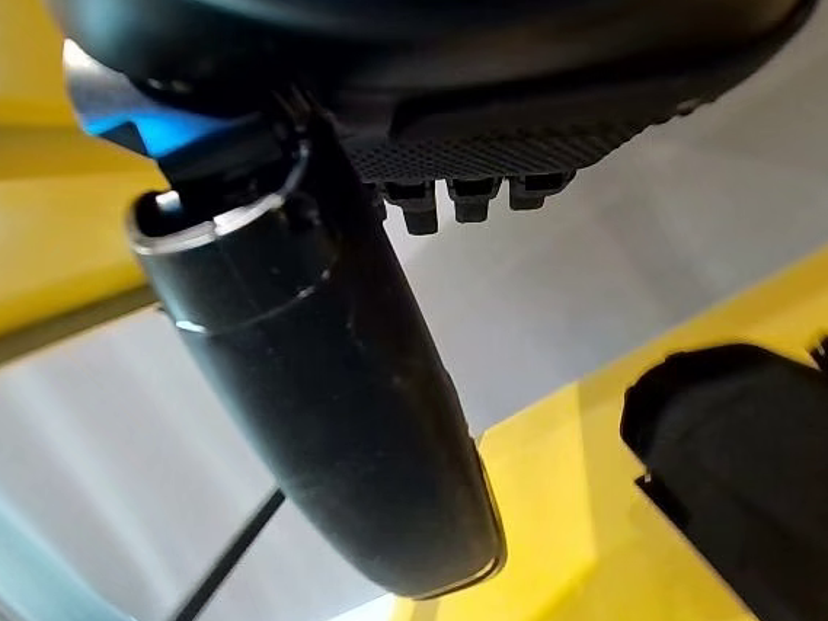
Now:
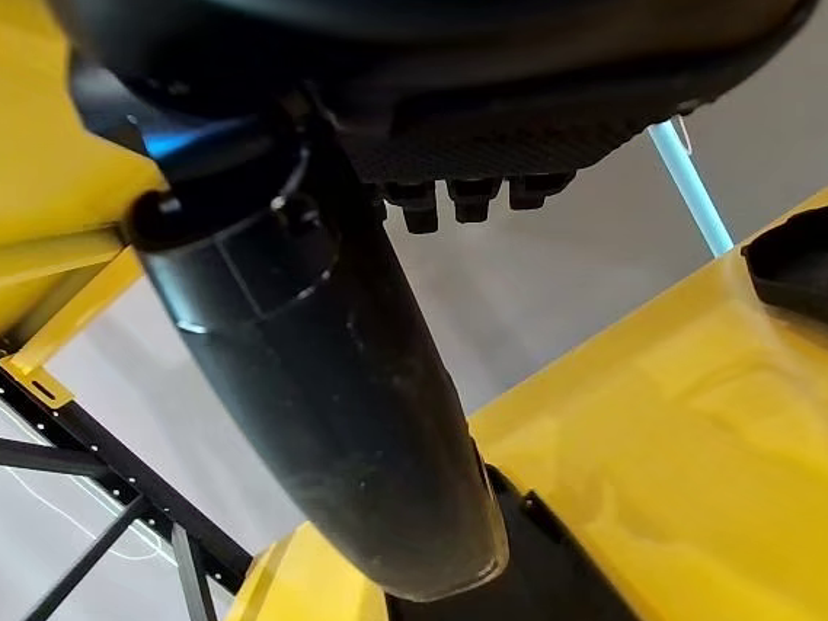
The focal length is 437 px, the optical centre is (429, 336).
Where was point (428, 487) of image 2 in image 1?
on the gripper
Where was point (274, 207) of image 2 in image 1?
on the gripper
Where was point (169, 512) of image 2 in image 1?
hidden
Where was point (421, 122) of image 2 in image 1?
on the gripper
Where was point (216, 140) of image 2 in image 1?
on the gripper
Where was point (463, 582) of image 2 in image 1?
on the gripper
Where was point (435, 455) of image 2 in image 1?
on the gripper
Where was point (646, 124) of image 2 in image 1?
on the gripper
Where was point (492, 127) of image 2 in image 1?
on the gripper
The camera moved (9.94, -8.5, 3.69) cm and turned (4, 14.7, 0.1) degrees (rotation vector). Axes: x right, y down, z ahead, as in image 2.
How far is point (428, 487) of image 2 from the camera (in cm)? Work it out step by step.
Same point in image 1: it moves with the camera, so can't triangulate
Depth ~ 6.6 cm
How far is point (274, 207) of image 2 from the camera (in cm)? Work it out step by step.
Same point in image 1: it moves with the camera, so can't triangulate
Depth ~ 5.2 cm
